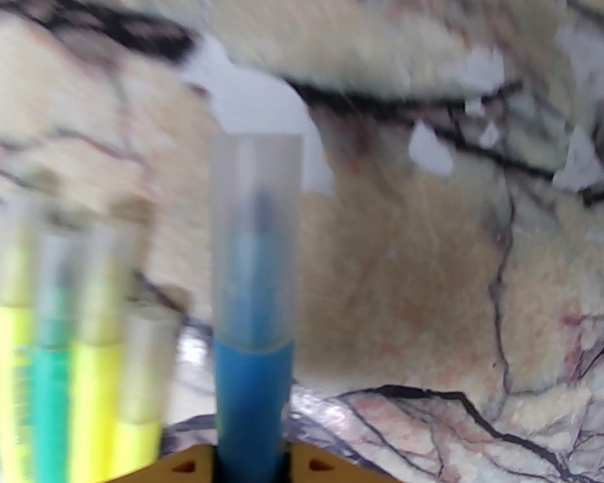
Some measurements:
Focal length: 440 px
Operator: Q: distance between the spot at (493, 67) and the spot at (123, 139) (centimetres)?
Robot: approx. 11 centimetres
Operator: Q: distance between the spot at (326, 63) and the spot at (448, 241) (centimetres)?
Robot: approx. 6 centimetres
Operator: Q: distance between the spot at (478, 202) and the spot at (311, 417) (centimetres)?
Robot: approx. 8 centimetres
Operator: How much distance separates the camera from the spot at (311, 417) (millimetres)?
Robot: approx. 129 millimetres
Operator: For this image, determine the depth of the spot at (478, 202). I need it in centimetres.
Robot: approx. 12 centimetres
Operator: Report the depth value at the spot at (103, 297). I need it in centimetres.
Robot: approx. 11 centimetres
